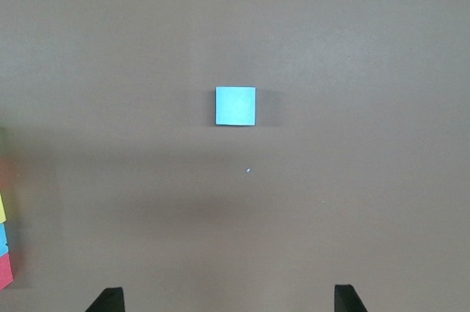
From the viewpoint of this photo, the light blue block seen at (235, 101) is 0.55 metres away.
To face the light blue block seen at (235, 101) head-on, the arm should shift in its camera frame up.
